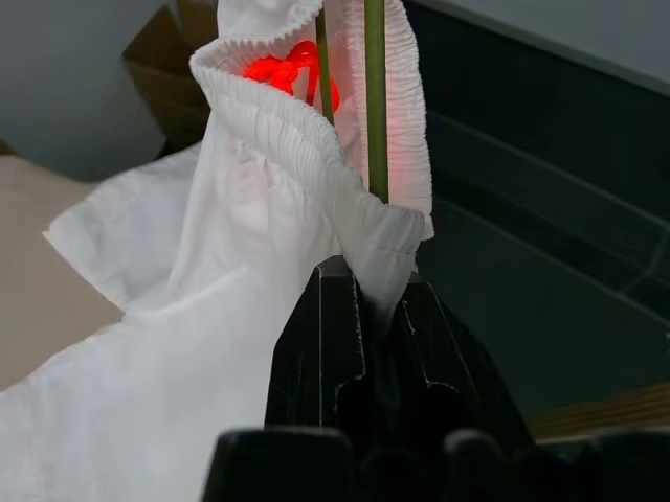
### Tell me how far into the scene the gathered waistband seen at [284, 137] sits, measured from the camera. Measure in centimetres. Return JSON.
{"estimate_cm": 11.0}

### From the camera, how far is the surface at [103, 191], in centimetres? Return JSON.
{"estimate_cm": 38.9}

### Estimate the distance between the camera and the surface at [146, 214]. Measure in centimetres. Return JSON.
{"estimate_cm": 36.7}

### What distance is the surface at [58, 395] from the camera at, in centimetres? Return JSON.
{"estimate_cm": 27.8}

### Work out how far the gathered waistband seen at [284, 137] is from the surface at [321, 22]. Measure in centimetres. Return JSON.
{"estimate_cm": 4.7}

